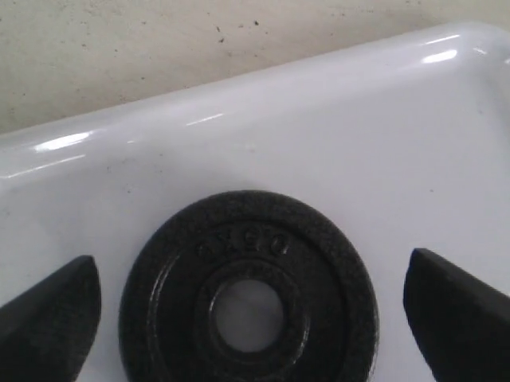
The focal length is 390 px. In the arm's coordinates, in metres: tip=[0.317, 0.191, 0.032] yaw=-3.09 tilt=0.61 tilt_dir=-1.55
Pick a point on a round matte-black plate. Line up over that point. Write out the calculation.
Round matte-black plate: pixel (323, 270)
Where the gripper would land: (255, 282)
Error right in the image ≈ 0.024 m
Error up in the image ≈ 0.005 m
Image right, in the arm's axes = (cos(yaw), sin(yaw)) = (cos(-3.09), sin(-3.09)) = (-0.999, -0.052)
Image up, in the arm's axes = (-sin(yaw), cos(yaw)) = (0.052, -0.999)
Move = error right · image right + error up · image up = 0.024 · (-0.999, -0.052) + 0.005 · (0.052, -0.999) = (-0.024, -0.006) m
New position = tip + move = (0.317, 0.191) + (-0.024, -0.006) = (0.293, 0.185) m
Length of the move = √((-0.024)² + (-0.006)²) = 0.025 m
Lined up to begin with (within 0.02 m)? 0.025 ≥ 0.02, so no
